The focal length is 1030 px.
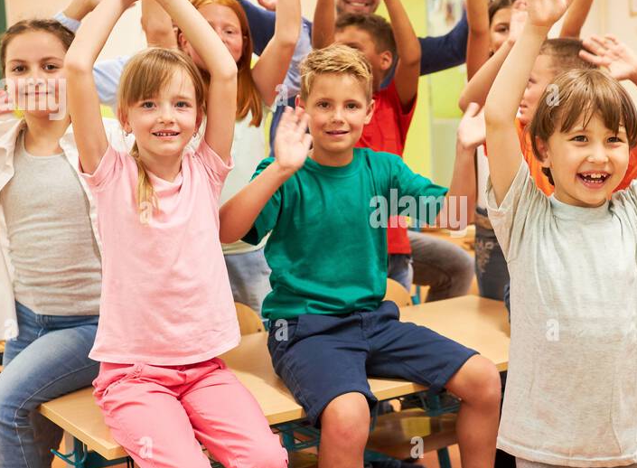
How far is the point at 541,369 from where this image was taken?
1.68 metres

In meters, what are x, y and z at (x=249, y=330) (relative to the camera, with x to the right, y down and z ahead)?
(-0.17, 0.24, 2.61)

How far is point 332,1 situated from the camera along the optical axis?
2990mm

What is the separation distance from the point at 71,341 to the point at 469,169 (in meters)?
0.96

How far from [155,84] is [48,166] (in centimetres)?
46

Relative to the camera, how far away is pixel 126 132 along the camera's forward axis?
2248mm

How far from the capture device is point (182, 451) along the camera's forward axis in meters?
1.92

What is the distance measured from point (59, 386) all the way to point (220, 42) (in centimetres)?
81

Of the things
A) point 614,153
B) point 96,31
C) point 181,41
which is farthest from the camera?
point 181,41

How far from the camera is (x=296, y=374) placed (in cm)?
217

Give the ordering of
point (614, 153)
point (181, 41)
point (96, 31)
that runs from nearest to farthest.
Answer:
1. point (614, 153)
2. point (96, 31)
3. point (181, 41)

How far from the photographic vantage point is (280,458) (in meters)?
1.98

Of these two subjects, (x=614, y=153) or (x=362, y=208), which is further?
(x=362, y=208)

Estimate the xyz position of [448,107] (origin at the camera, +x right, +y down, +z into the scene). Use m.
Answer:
(1.04, -1.01, 8.22)

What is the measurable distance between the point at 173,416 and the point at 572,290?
79 cm

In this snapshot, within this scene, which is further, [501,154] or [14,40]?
[14,40]

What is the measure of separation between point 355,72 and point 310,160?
23 centimetres

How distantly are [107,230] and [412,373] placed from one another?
71cm

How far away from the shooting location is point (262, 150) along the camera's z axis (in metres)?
2.79

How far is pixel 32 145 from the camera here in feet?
8.05

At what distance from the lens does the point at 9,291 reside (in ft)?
7.98

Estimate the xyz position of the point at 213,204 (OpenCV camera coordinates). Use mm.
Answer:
(-216, -61, 2174)

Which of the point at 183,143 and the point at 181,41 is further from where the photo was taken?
the point at 181,41
